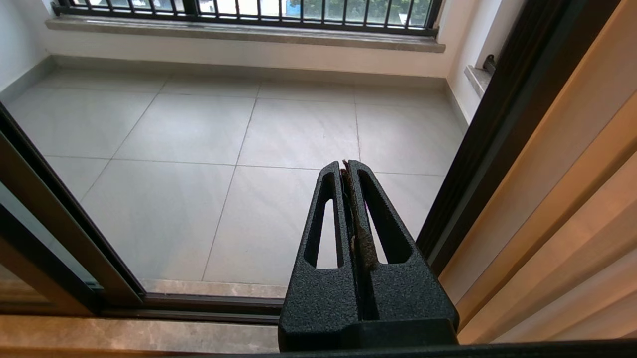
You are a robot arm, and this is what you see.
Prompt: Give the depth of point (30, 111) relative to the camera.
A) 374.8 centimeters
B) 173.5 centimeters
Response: B

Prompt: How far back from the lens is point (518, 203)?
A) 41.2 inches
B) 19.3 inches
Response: B

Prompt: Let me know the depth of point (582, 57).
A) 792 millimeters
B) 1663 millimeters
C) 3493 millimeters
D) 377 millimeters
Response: D

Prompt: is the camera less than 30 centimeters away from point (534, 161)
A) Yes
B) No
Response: B

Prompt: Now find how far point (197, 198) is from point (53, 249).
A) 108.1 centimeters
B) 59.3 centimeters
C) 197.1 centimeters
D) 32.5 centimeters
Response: B

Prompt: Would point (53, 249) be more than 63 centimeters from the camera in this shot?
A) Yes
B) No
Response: A

